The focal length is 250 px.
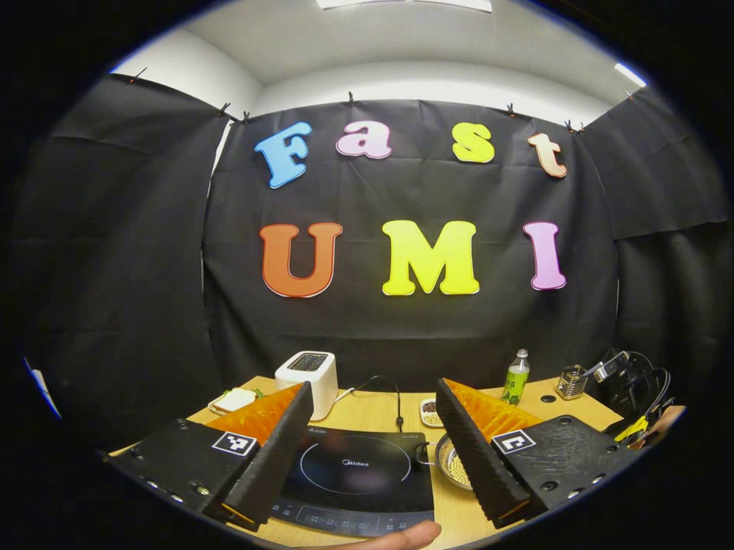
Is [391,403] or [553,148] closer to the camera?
[391,403]

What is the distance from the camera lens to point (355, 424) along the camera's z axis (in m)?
0.51

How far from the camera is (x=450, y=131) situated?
2.735 ft

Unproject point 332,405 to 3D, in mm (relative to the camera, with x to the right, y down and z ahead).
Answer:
(-102, 423, 605)

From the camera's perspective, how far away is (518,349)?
2.365ft

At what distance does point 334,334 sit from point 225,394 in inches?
17.24

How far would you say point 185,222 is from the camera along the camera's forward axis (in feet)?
2.41

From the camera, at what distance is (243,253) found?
84.7 cm

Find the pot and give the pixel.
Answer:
(453, 467)

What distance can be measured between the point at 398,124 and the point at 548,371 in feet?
4.24

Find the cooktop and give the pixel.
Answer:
[350,473]

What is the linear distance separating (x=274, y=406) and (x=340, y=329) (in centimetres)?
73.4

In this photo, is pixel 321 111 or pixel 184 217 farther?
pixel 321 111

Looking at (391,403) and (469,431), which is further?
(391,403)

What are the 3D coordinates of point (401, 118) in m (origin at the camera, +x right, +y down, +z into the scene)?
(0.143, -0.788, 0.860)

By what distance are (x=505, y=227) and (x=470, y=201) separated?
0.17 meters

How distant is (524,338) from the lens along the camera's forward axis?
72.4 centimetres

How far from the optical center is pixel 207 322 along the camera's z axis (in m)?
0.79

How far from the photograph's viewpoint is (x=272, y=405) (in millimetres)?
106
